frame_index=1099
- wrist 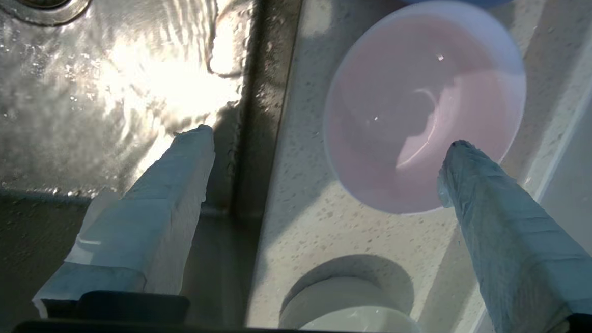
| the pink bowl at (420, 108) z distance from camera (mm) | 225 |
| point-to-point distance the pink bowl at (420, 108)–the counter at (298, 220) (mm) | 117 |
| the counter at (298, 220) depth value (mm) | 245 |
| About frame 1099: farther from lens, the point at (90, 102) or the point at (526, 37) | point at (90, 102) |
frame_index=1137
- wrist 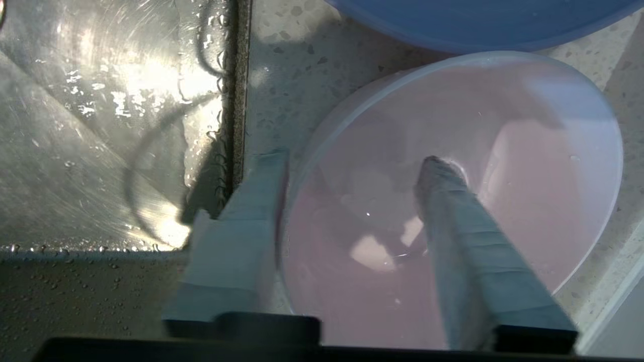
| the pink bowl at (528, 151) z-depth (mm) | 129 |
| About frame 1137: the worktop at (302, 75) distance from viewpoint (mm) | 120 |
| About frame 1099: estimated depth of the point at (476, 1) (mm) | 185 |
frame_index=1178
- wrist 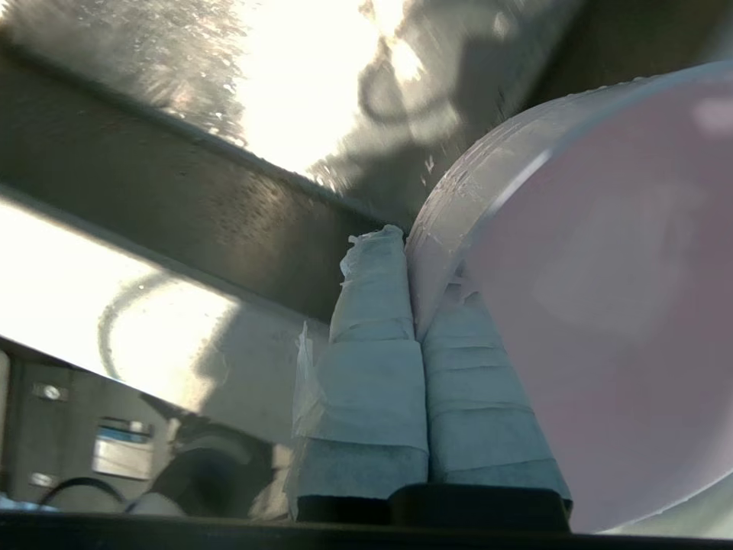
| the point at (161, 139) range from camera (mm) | 440 |
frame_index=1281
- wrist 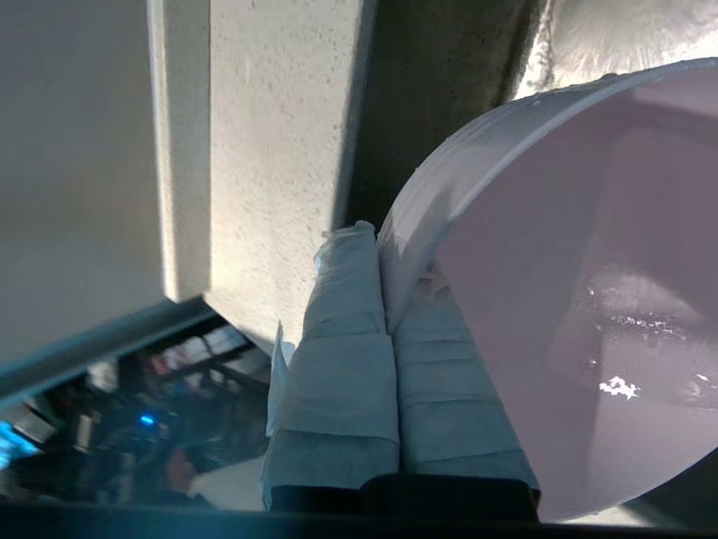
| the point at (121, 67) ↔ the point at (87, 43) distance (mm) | 30 |
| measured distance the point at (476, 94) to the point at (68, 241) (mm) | 374 |
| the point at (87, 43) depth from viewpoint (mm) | 341 |
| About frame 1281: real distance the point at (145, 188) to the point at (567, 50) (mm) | 384 |
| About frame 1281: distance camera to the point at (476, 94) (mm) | 434 |
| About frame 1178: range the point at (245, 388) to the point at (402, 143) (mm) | 265 |
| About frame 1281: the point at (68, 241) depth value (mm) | 396 |
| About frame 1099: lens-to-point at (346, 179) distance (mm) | 193 |
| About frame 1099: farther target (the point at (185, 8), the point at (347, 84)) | point at (185, 8) |
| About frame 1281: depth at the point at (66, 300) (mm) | 421 |
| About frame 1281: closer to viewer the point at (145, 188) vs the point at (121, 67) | point at (121, 67) |
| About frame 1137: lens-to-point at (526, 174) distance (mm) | 135 |
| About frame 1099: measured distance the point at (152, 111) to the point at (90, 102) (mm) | 71 |
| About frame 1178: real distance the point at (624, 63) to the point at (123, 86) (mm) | 412 |
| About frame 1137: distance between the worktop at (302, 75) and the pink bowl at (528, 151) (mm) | 94 |
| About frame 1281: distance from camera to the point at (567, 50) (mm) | 416 |
